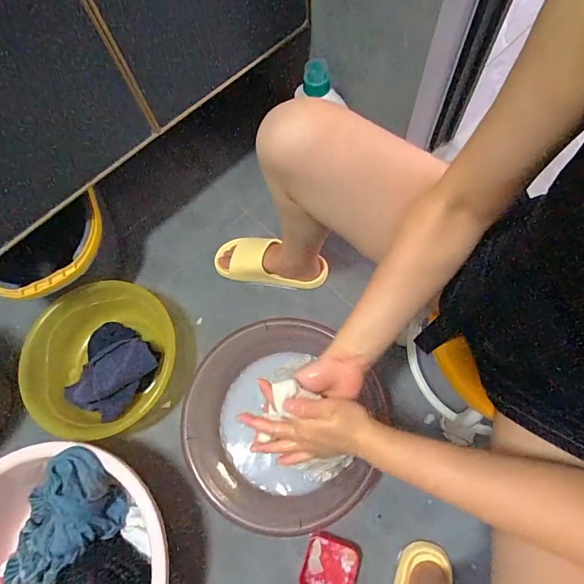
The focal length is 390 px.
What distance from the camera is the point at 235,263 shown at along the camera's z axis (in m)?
0.87

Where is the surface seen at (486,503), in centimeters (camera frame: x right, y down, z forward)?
(17.5, 19.2, 34.9)

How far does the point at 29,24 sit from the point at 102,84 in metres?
0.12

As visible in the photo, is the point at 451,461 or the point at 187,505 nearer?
the point at 451,461

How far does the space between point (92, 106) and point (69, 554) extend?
0.72 m

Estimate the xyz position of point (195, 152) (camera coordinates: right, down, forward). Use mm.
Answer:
(-222, -320, 888)

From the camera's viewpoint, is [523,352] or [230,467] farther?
[230,467]

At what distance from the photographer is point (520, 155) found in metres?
0.32

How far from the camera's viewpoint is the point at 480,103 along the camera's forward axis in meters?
1.02

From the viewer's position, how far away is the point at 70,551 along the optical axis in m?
0.61

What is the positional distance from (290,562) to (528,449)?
0.51 meters

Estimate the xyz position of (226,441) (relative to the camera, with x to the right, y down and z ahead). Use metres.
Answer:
(-0.128, 0.289, 0.748)

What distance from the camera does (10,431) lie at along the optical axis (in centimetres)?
84.6

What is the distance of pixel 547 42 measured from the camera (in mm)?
270

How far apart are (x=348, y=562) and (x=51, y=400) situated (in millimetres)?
627

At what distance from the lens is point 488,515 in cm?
34.7

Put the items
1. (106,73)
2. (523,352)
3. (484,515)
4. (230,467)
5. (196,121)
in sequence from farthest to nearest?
(196,121)
(230,467)
(106,73)
(523,352)
(484,515)

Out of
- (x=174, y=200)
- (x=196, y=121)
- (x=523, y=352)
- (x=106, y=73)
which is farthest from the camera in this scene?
(x=174, y=200)

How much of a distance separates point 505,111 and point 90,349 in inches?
32.56

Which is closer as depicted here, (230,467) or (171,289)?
(230,467)

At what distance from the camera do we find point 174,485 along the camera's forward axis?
2.527ft

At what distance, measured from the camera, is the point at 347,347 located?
0.45 m

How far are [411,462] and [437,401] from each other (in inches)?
12.79
